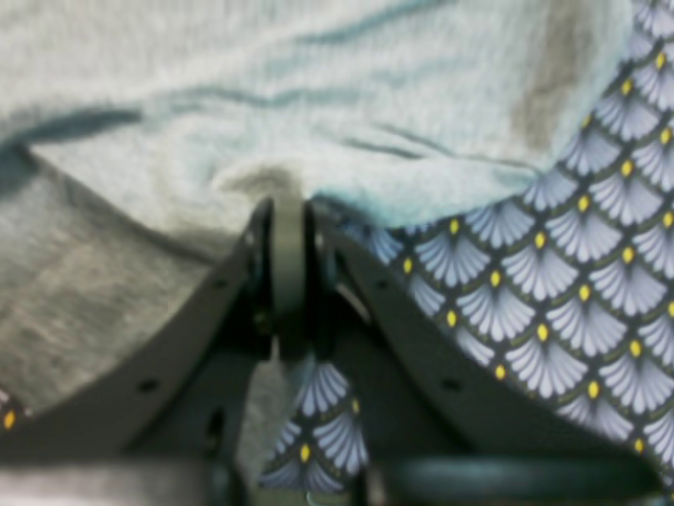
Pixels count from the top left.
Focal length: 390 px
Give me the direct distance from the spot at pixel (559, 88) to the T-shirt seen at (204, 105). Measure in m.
~0.163 m

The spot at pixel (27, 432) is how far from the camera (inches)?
~1.8 in

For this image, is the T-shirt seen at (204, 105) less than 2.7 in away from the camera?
No

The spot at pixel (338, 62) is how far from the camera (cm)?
~18.1 cm

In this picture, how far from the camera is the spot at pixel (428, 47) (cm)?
~18.6 cm

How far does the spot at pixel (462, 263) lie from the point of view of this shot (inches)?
~7.0 in

